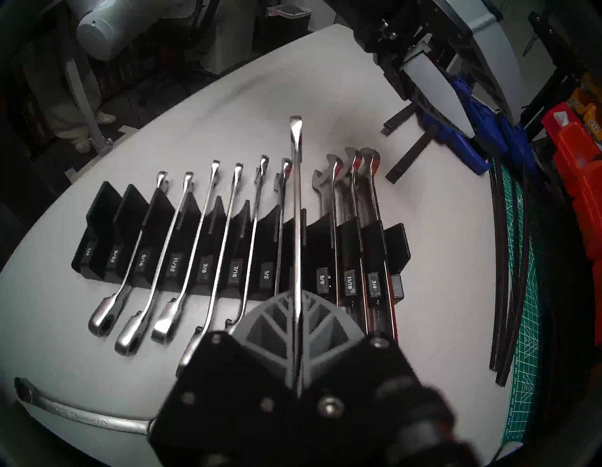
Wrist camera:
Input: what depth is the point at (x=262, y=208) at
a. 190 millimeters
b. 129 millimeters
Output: a
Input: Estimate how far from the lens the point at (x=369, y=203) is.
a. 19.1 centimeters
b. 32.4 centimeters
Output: a
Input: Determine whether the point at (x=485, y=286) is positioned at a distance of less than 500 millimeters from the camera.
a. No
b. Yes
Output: b
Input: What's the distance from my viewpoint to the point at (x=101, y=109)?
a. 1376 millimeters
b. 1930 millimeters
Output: a
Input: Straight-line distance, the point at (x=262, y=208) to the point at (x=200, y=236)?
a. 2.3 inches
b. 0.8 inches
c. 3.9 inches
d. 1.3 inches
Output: a
